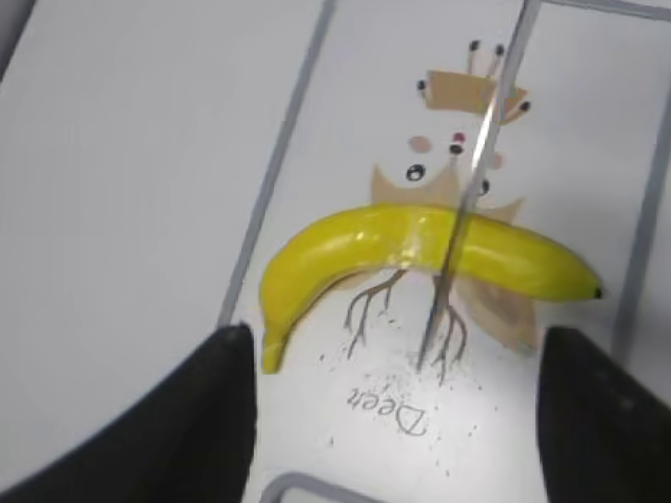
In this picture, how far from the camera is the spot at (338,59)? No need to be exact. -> 43 cm.
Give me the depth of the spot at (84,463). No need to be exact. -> 8 cm.
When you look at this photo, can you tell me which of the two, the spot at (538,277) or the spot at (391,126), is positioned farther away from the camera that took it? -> The spot at (391,126).
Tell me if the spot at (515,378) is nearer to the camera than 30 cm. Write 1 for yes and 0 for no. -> 0
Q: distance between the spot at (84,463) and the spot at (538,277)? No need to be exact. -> 30 cm.
